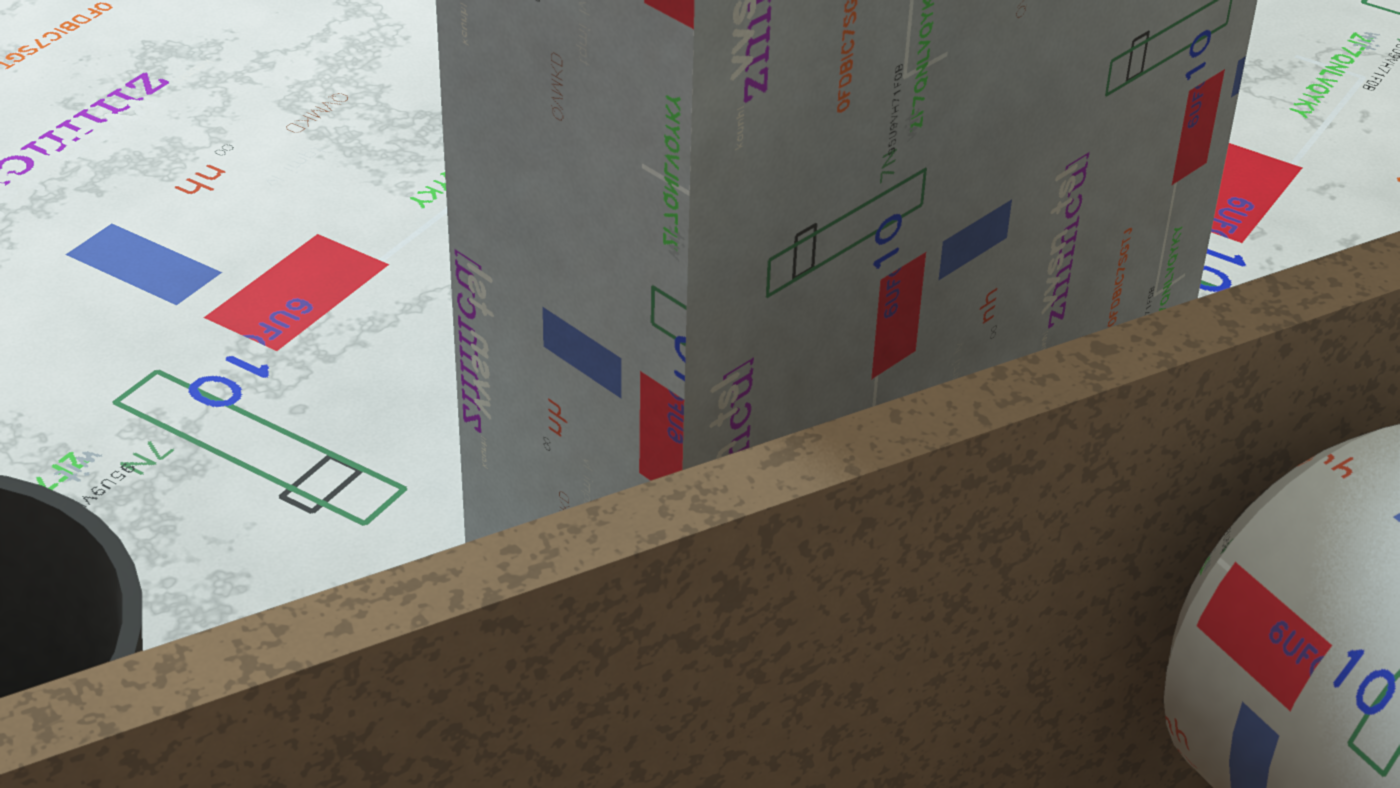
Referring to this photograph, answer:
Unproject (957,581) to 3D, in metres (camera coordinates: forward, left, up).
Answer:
(0.372, -0.042, -0.030)

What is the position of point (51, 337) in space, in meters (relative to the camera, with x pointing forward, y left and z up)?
(0.559, 0.157, 0.014)

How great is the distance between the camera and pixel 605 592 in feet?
1.090

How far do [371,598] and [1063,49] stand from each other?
0.625 feet

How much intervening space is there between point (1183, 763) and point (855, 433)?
0.130m

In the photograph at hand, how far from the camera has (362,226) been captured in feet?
1.964

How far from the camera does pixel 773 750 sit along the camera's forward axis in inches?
14.76

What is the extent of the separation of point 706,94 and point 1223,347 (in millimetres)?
93

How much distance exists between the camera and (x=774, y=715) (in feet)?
1.212

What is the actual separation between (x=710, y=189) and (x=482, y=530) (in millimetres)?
126

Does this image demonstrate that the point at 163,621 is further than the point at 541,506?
Yes

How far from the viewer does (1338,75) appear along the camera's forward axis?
669 mm

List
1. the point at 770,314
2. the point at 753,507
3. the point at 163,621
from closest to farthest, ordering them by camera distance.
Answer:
the point at 753,507
the point at 770,314
the point at 163,621

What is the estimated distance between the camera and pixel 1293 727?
35.5 centimetres

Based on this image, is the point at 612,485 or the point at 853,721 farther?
the point at 612,485

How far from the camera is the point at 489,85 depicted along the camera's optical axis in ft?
1.324

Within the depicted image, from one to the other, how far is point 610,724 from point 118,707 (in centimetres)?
7.8

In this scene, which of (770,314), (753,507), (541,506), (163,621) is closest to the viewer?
(753,507)

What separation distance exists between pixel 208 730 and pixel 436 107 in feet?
1.171

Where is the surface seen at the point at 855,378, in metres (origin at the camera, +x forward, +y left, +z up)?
(0.443, -0.030, 0.003)

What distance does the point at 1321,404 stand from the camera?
39.4 cm

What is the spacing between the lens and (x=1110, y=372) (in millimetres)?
366

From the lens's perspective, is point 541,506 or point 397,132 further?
point 397,132
